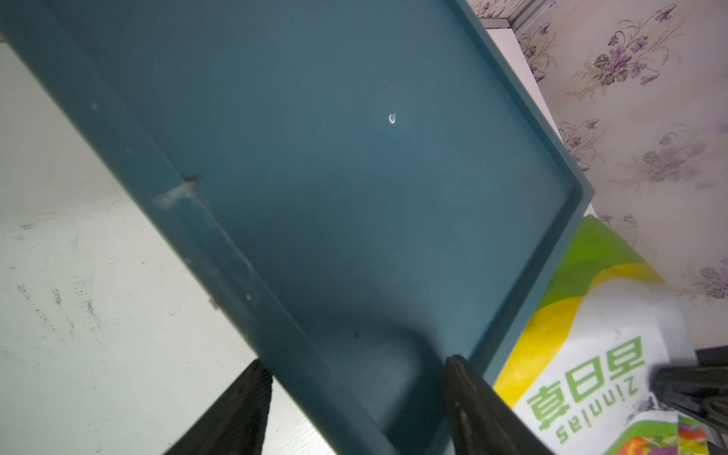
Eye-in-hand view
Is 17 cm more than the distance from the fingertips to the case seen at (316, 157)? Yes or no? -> yes
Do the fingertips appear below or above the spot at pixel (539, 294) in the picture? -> below
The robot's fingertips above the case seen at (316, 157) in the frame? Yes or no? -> no
